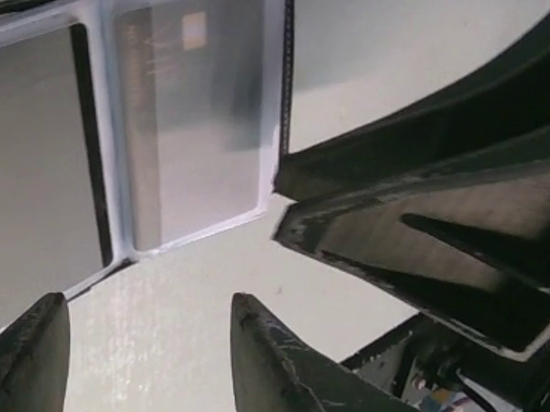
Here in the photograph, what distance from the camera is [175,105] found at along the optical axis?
0.209 meters

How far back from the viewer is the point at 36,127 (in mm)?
175

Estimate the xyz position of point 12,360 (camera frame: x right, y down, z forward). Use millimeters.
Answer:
(-40, 24, 93)

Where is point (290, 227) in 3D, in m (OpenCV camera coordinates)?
(0.004, 0.007, 0.198)

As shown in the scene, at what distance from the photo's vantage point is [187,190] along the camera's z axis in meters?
0.228

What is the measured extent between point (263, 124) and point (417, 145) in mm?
55

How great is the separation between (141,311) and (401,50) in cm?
17.5

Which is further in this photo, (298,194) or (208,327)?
(208,327)

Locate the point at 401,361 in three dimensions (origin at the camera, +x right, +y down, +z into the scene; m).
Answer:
(0.090, 0.116, 0.495)

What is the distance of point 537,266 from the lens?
0.665ft

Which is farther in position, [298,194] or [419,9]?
[419,9]

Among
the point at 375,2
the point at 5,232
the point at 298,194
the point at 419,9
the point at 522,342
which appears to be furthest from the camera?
the point at 419,9

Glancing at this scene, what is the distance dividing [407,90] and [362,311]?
145mm

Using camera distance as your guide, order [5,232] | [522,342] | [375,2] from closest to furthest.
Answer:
1. [5,232]
2. [522,342]
3. [375,2]

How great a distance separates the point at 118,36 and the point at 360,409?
0.138 m

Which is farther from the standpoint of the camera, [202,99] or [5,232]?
[202,99]

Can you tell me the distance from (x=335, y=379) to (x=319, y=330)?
0.963 feet

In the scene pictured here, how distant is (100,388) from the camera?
25.5 cm

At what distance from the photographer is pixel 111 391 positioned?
0.855ft

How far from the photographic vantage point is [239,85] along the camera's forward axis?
22.7 centimetres

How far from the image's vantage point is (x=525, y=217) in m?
0.199

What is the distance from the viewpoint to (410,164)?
0.227 metres

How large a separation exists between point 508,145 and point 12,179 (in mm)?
139
